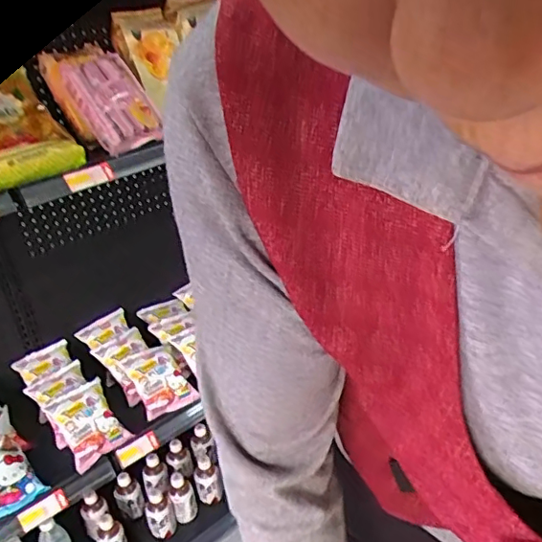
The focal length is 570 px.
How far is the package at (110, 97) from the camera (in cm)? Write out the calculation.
Opposite edges: (79, 57), (136, 148)
Real size ≈ 23.3 cm
Apparent size = √((136 − 79)² + (148 − 57)²) = 107 px
Depth = focal length × real size ÷ apparent size = 570 × 23.3 ÷ 107 = 124.1 cm
